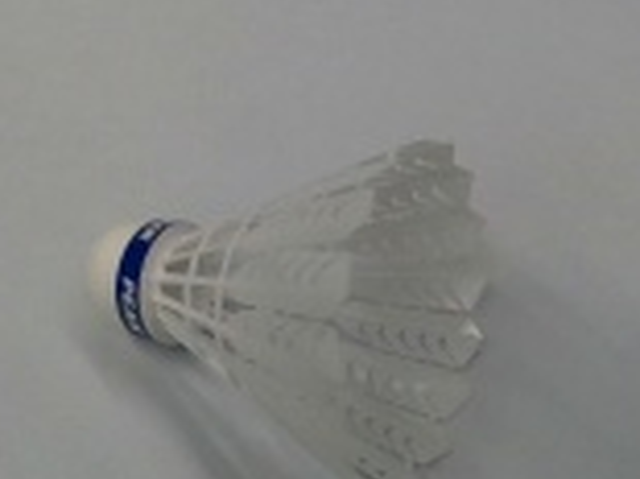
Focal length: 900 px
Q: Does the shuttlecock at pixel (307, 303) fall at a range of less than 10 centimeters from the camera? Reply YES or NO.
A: NO
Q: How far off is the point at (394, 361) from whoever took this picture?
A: It's roughly 18.8 centimeters from the lens.
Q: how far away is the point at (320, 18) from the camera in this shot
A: It's about 25.5 centimeters away.
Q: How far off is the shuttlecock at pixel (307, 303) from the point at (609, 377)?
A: About 6.9 centimeters apart.
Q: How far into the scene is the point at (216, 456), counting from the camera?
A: 18.0 centimeters, roughly.
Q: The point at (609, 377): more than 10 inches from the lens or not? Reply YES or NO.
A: NO
